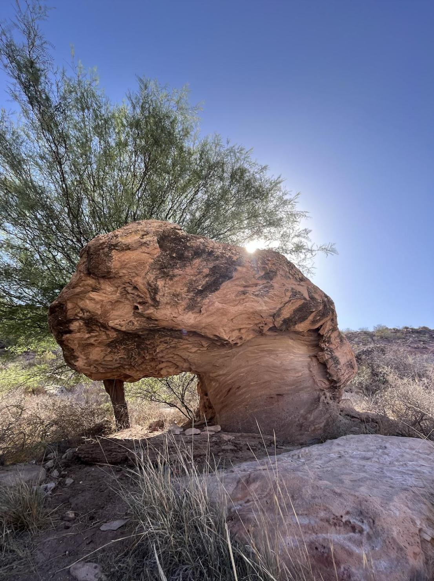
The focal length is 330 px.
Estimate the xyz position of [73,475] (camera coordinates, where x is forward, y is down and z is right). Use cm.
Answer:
(358, 203, -157)

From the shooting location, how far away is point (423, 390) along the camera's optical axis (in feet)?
22.4

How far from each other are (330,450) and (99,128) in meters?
6.69

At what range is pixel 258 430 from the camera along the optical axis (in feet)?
15.6

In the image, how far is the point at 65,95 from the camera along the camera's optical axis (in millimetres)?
6199

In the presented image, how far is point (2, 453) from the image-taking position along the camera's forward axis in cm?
422

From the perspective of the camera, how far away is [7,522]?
2.58 metres

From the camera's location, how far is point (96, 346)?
4.41 m

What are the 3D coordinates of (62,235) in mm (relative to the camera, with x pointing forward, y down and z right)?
(6289, -1065, -2974)

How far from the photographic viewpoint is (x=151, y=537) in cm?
219

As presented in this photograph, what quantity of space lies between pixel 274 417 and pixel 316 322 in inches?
61.6

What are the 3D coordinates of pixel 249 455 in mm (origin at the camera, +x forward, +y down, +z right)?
(3686, 1867, 371)

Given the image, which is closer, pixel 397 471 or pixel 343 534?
pixel 343 534

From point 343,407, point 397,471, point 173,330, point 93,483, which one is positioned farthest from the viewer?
point 343,407

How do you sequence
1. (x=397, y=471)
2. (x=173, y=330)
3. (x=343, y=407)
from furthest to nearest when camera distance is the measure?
(x=343, y=407)
(x=173, y=330)
(x=397, y=471)

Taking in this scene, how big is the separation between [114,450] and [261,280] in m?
2.84

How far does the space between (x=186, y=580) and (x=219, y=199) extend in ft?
22.1

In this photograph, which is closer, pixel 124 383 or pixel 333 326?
pixel 333 326

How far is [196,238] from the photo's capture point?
4285mm

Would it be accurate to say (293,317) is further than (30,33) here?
No

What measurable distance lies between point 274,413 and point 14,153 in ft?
21.7

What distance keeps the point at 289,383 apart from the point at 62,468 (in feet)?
10.5

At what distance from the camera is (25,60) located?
5855 mm
